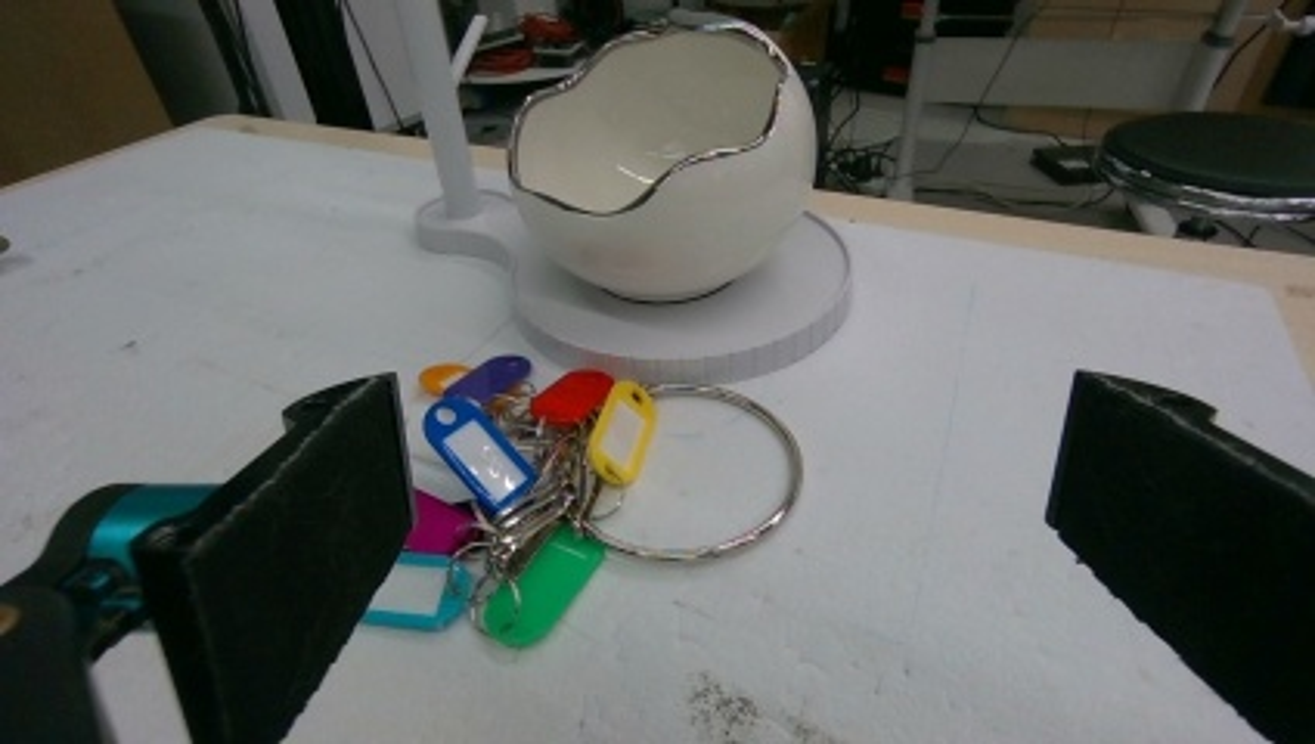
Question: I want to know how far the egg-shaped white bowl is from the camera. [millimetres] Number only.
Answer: 249

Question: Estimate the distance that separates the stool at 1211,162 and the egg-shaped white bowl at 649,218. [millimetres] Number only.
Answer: 981

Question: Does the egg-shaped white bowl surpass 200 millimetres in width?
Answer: No

